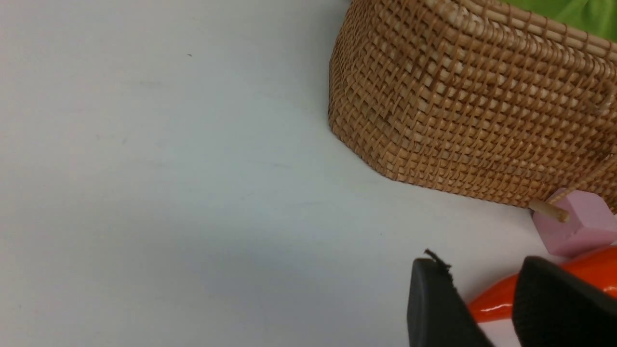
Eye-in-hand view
**Question:** Find the depth of the surface at x=597, y=189.
**Answer:** around 314 millimetres

**Question:** Find the depth of the surface at x=354, y=95.
**Answer:** around 304 millimetres

**Question:** Find the depth of the surface at x=432, y=158.
**Answer:** around 295 millimetres

